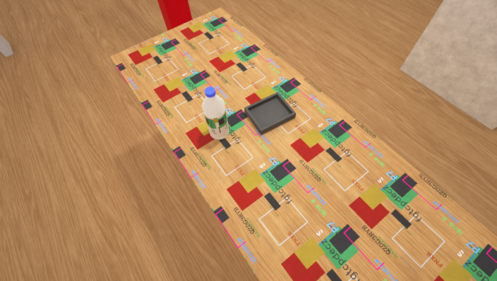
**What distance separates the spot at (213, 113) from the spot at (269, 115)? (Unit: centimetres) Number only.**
24.3

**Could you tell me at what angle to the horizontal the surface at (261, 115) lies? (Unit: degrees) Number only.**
0

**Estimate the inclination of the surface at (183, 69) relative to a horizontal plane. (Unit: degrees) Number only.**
0

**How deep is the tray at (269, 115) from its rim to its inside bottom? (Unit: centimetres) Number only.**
1.8

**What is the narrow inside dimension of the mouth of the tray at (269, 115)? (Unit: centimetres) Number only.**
10.0

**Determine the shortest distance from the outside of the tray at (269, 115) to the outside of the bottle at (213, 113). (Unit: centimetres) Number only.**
8.3

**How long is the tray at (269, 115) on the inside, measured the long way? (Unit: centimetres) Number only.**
12.8

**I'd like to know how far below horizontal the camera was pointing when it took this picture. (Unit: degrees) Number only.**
59

